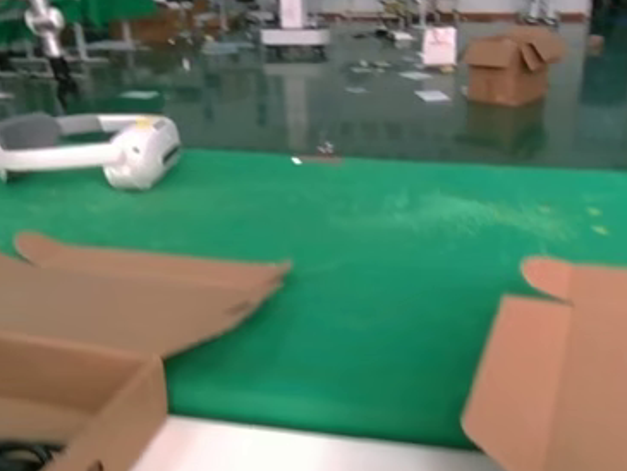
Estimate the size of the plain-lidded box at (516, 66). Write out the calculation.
True size ~ 56.5 cm
Edges: (469, 66), (548, 66)
Apparent size = 548 - 469 = 79 px
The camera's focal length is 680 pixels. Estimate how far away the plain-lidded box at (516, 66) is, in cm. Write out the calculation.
Distance = focal length * true size / apparent size = 680 * 56.5 / 79 = 486.3 cm
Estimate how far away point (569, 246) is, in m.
0.734
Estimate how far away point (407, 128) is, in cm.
434.3
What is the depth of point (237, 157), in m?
1.027
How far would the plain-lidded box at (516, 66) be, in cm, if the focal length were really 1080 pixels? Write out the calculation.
Distance = focal length * true size / apparent size = 1080 * 56.5 / 79 = 772.4 cm
